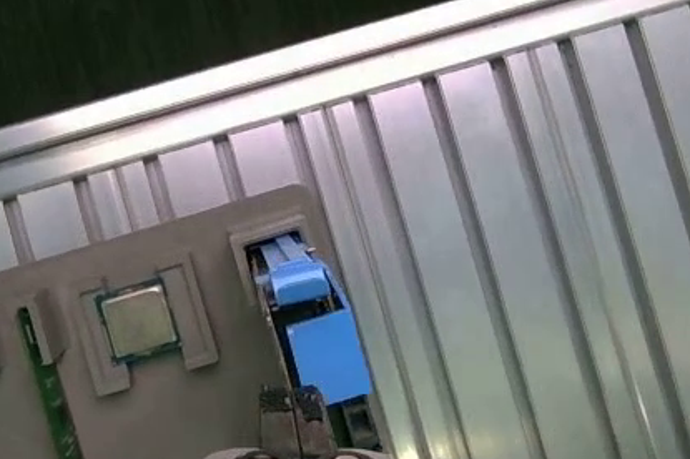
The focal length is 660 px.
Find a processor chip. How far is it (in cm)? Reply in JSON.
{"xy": [137, 315], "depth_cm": 33.4}
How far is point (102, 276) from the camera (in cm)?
34.4
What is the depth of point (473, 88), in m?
0.36
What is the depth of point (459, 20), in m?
0.36
